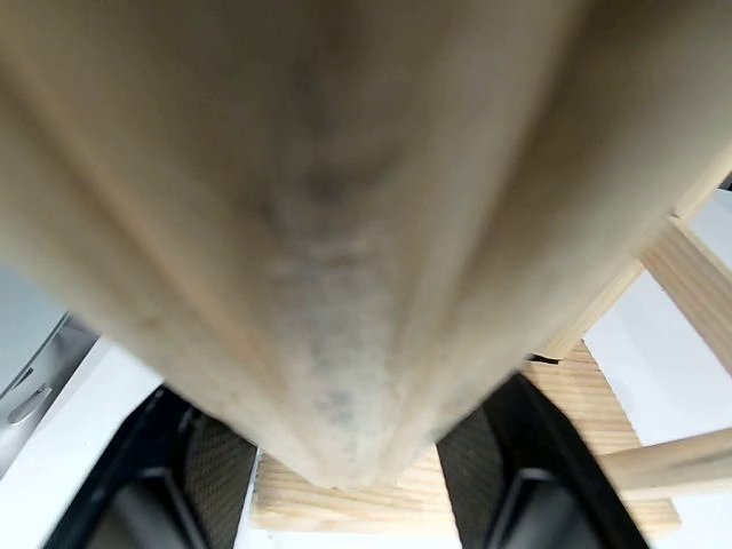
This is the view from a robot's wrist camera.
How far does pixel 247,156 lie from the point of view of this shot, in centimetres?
Its depth is about 4.3 centimetres.

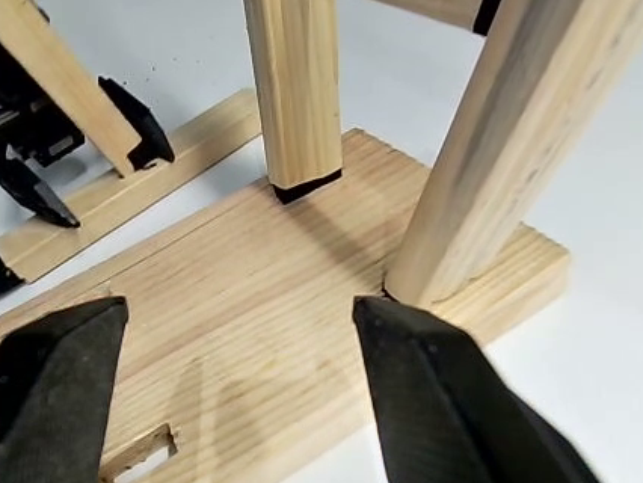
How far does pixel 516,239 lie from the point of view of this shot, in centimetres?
Its depth is about 20.1 centimetres.

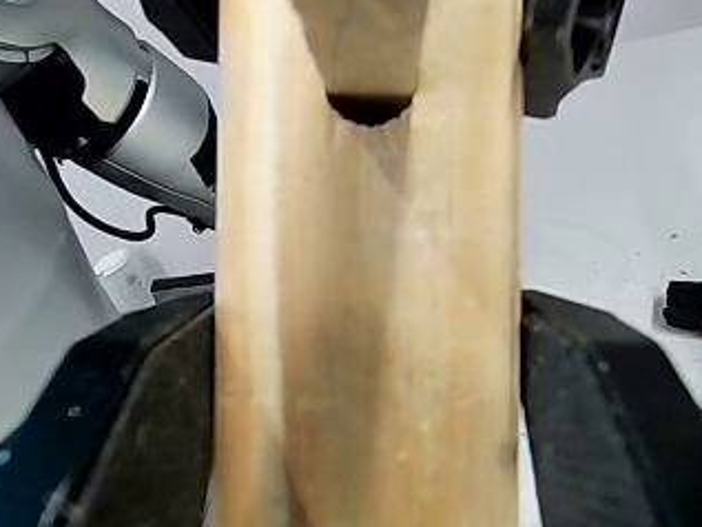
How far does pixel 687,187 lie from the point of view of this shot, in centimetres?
Its depth is about 50.4 centimetres.

